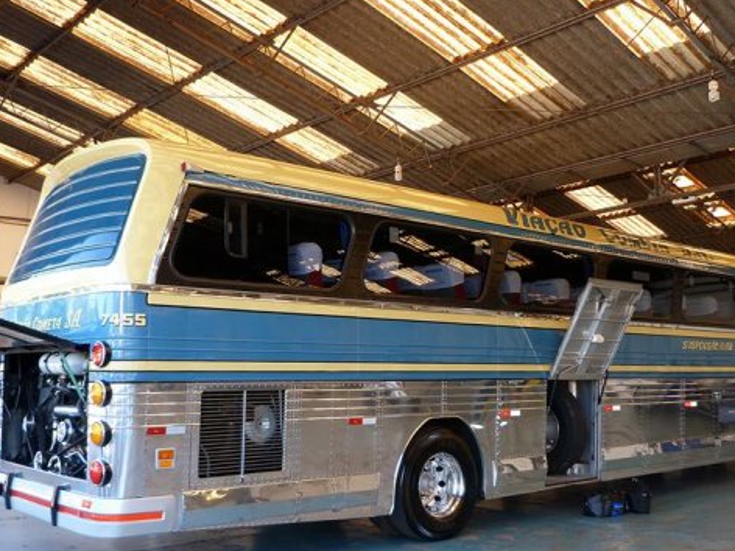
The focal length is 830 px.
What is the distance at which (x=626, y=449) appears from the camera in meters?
9.15

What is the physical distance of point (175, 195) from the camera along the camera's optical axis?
229 inches

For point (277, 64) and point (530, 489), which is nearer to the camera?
point (530, 489)

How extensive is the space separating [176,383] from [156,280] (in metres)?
0.71

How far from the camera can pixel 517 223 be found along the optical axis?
8.27 m

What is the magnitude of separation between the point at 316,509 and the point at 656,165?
1239 centimetres

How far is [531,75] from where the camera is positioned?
13.6 meters

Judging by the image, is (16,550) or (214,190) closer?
(214,190)

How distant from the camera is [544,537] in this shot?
7604 millimetres

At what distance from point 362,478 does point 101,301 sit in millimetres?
2475

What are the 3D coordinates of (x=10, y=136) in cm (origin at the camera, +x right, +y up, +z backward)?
(-858, 334, -2010)

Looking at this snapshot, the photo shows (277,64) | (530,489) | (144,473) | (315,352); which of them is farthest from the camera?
(277,64)

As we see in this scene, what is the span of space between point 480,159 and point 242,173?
1137 centimetres

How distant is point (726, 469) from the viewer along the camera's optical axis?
503 inches

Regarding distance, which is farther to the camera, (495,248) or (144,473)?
(495,248)

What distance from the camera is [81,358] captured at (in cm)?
580

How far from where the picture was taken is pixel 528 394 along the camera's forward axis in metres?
8.11

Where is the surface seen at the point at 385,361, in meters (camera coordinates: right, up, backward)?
(0.15, -0.72, -6.87)

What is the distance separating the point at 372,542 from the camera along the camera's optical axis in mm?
7406

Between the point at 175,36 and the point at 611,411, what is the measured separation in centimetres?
969

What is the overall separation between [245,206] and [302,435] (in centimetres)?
177

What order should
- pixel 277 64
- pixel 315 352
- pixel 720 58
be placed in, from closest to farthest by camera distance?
1. pixel 315 352
2. pixel 720 58
3. pixel 277 64

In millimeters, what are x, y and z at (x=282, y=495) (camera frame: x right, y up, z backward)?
(-624, -1620, -6077)
